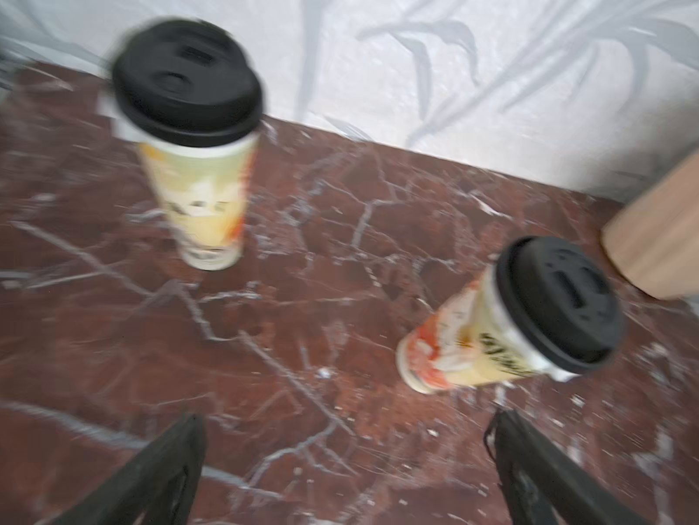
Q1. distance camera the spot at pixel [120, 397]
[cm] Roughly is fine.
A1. ~24 centimeters

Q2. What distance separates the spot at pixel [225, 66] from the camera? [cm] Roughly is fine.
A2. ~18 centimeters

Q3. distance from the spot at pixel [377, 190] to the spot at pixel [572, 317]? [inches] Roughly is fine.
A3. ~13 inches

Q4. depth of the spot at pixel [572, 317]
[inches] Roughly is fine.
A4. ~7 inches

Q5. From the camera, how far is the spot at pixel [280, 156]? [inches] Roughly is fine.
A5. ~17 inches

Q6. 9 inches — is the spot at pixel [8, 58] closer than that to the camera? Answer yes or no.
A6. No

